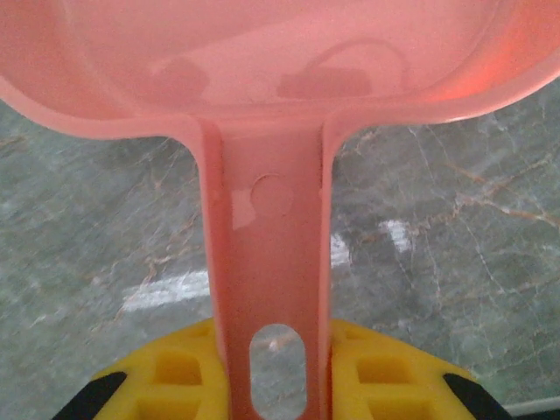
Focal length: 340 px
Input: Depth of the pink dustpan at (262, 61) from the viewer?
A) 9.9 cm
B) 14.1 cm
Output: A)
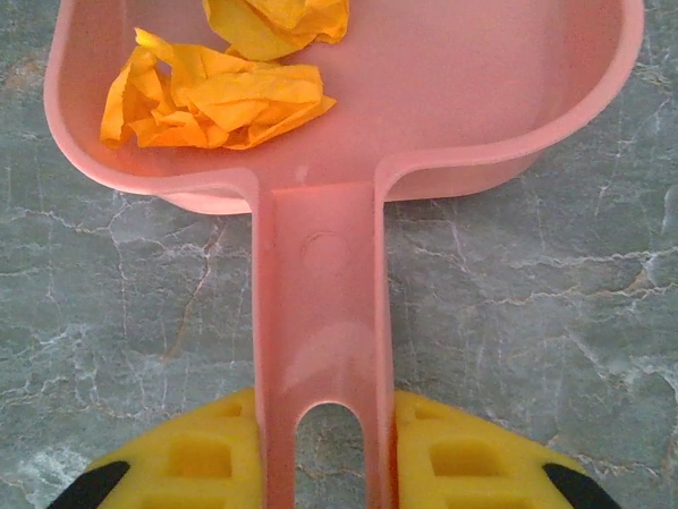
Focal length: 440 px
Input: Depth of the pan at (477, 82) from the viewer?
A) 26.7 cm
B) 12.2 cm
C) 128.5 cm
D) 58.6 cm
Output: B)
